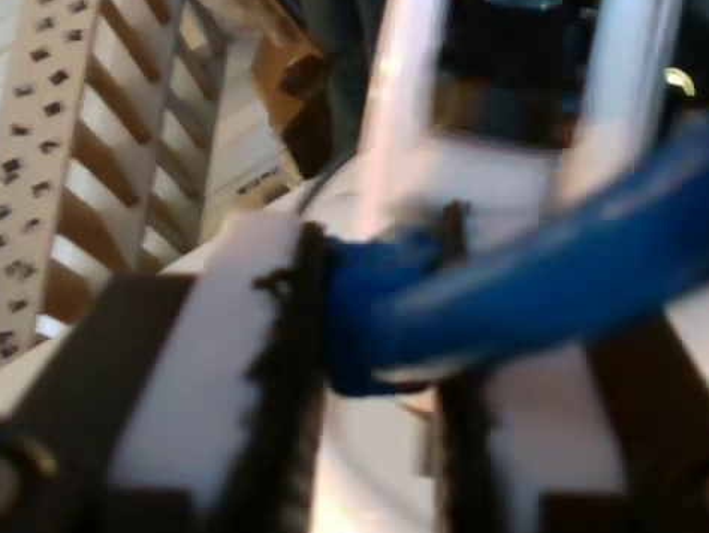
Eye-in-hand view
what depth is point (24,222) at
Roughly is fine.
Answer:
270 centimeters
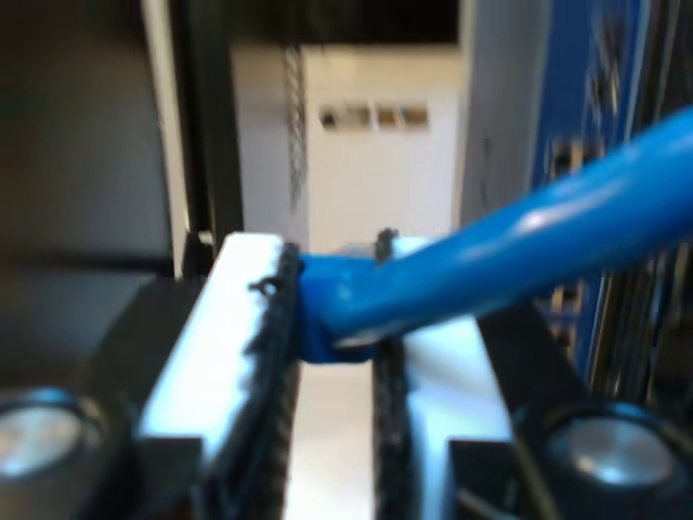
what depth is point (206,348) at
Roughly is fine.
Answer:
8 centimeters
